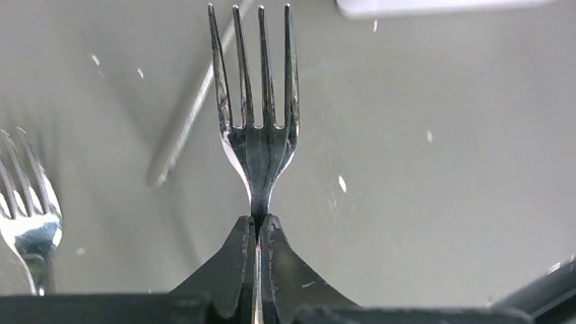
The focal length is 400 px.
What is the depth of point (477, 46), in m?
0.238
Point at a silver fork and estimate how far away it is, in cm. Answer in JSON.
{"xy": [25, 209], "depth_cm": 18.6}
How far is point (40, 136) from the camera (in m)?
0.185
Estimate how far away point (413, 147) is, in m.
0.234
